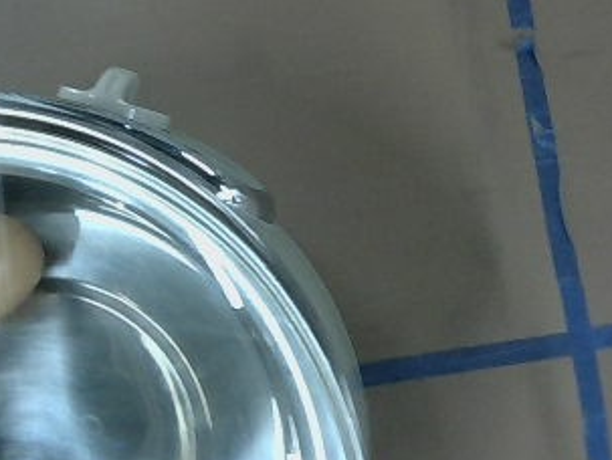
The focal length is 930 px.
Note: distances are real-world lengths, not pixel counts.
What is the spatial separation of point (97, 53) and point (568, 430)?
253 millimetres

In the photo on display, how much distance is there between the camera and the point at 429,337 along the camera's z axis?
391 mm

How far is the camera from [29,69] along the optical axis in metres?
0.397

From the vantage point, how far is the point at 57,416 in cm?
34.9

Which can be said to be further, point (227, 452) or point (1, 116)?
point (227, 452)

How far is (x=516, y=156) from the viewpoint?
393mm

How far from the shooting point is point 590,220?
39.1cm

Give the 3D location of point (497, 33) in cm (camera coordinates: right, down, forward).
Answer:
(8.1, -8.3, 39.4)

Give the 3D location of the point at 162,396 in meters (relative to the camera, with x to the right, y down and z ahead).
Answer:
(-0.053, 0.062, 0.349)

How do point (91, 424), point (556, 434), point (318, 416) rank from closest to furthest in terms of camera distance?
point (318, 416), point (91, 424), point (556, 434)

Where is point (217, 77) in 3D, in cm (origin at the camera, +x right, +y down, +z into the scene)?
(-3.8, -6.5, 39.5)

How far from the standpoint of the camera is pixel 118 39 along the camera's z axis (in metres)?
0.397

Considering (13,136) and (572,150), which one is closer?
(13,136)

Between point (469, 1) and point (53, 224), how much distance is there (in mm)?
197

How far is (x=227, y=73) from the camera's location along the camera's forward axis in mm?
395

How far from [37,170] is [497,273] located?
200 mm

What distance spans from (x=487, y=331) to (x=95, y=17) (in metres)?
0.213

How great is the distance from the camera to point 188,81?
15.57 inches

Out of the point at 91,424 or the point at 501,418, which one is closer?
the point at 91,424

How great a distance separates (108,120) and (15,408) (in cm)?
13.2

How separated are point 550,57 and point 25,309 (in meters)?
0.236

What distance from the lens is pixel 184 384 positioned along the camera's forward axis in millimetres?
344

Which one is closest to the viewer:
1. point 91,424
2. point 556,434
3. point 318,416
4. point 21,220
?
point 318,416
